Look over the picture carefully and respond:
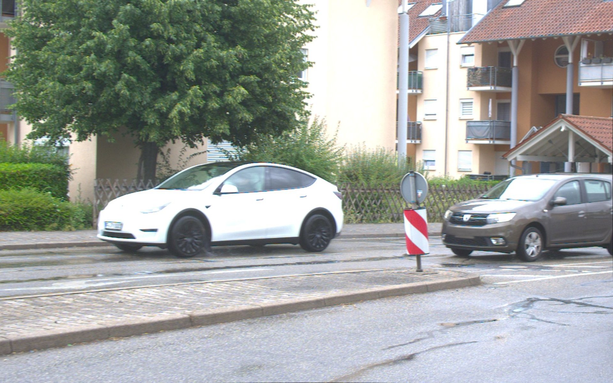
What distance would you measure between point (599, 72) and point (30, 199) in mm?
36182

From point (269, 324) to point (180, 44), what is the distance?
46.4 feet

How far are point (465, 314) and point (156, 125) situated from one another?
14604 mm

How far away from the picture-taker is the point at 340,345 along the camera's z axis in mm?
9308

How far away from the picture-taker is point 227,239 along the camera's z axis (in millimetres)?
18260

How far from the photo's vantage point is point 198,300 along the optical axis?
11.4m

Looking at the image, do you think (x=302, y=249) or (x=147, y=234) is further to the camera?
(x=302, y=249)

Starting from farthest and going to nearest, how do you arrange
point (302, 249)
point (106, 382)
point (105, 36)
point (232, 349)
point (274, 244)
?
point (105, 36)
point (302, 249)
point (274, 244)
point (232, 349)
point (106, 382)

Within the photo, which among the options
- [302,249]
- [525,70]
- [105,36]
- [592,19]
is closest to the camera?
[302,249]

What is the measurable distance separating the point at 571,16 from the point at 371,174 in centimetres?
2626

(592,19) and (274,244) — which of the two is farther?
(592,19)

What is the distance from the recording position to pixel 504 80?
184 feet

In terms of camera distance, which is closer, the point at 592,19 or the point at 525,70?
the point at 592,19

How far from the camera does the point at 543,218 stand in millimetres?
18385

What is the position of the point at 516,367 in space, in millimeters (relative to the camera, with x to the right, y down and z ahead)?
(1633, 1378, 8438)

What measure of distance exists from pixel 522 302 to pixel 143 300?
4552 millimetres

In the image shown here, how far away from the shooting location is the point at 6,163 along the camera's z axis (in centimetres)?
2624

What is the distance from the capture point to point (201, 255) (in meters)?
18.1

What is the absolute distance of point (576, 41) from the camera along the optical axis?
172ft

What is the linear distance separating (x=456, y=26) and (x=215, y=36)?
37546 millimetres

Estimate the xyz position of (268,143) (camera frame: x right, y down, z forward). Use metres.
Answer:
(-0.86, -1.07, 26.58)

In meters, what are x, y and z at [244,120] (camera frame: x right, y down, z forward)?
(-1.30, -1.44, 23.54)

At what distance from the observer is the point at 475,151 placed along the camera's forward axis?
191 ft
